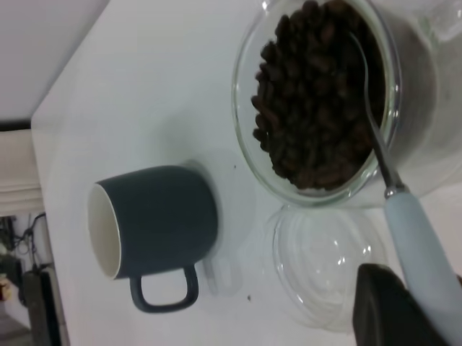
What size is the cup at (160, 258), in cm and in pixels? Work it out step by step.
Actual size ≈ 11.7 cm
Opposite edges: (141, 170), (172, 310)
Size in pixels = sqrt((172 - 141)^2 + (310 - 170)^2) = 143 px
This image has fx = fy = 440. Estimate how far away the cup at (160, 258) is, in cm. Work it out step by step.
Distance = focal length * actual size / size in pixels = 440 * 11.7 / 143 = 36.0 cm
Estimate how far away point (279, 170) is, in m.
0.198
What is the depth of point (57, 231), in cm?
82.7
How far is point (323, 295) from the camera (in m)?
0.277
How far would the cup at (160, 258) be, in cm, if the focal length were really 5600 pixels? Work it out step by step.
Distance = focal length * actual size / size in pixels = 5600 * 11.7 / 143 = 458.2 cm
